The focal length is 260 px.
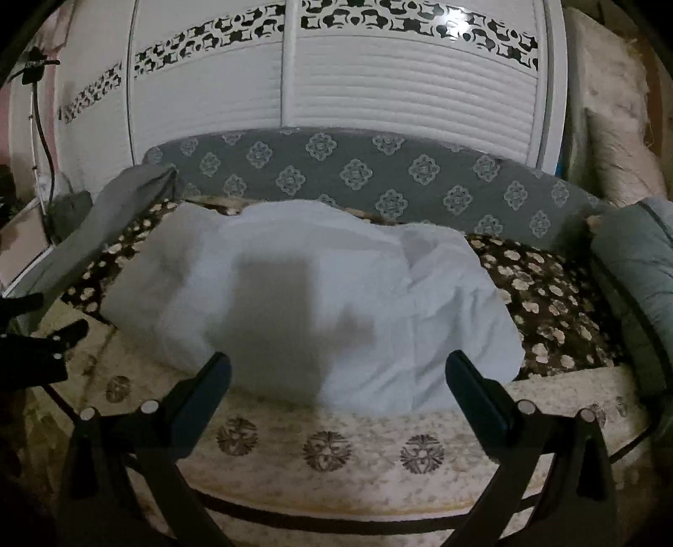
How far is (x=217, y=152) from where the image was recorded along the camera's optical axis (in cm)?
65.5

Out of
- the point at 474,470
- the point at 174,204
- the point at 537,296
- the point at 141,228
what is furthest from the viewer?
the point at 174,204

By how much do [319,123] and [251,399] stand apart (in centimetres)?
86.6

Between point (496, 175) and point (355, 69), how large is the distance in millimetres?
568

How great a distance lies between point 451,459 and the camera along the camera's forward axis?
7.80 inches

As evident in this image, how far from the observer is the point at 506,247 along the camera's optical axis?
1.815 feet

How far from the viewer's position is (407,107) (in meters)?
0.713

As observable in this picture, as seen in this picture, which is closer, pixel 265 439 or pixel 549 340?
pixel 265 439

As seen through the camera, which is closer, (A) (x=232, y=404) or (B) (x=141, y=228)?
(A) (x=232, y=404)

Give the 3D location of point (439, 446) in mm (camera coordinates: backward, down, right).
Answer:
(-212, 179, 108)

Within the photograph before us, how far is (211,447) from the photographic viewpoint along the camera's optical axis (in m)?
0.202

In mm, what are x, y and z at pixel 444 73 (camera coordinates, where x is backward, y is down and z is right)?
(-609, -678, 359)

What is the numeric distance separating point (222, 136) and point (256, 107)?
0.844ft

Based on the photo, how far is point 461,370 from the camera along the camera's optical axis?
0.290ft

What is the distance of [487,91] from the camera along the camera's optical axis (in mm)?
604

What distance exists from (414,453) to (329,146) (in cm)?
66.5

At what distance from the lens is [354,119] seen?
2.532 feet
